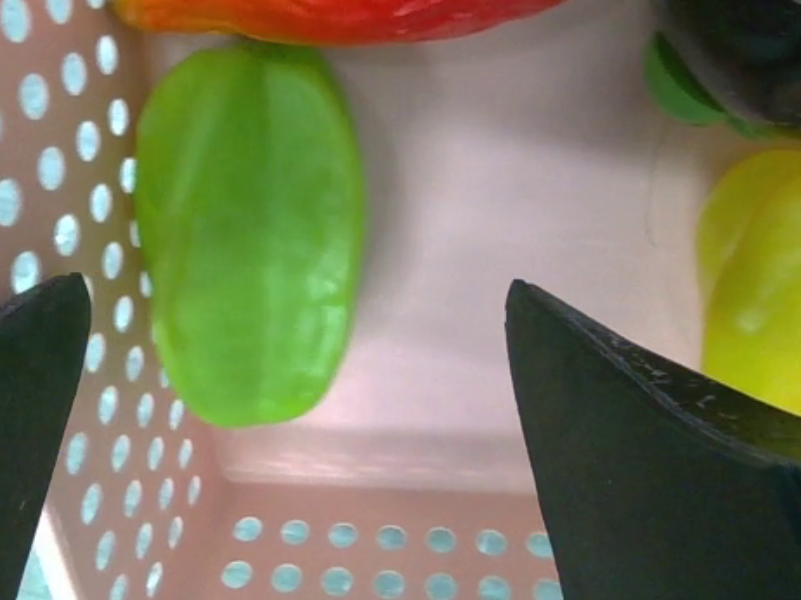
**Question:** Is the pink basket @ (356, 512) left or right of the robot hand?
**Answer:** right

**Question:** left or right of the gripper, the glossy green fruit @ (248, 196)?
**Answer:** left

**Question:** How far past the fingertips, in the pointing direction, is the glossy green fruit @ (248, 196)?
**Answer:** 2.2 centimetres

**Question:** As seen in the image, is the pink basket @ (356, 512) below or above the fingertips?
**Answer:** below

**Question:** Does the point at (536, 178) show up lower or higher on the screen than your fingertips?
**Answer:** higher

